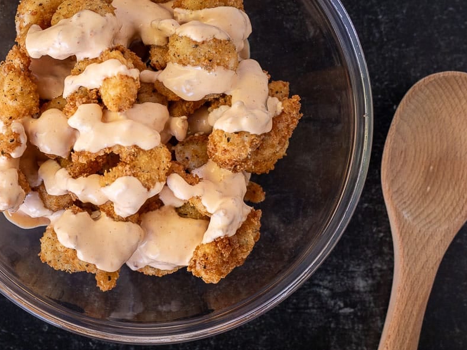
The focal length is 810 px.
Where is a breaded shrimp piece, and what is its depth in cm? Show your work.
Position in the image: (255, 144)
Opposite edges: (216, 163), (301, 116)
Apparent size = √((301 − 216)² + (163 − 116)²) = 97 px
True size ≈ 5.1 cm
Depth = focal length × true size ÷ apparent size = 810 × 5.1 ÷ 97 = 42.6 cm
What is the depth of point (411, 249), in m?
0.497
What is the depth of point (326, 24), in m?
0.478
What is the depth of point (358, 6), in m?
0.508
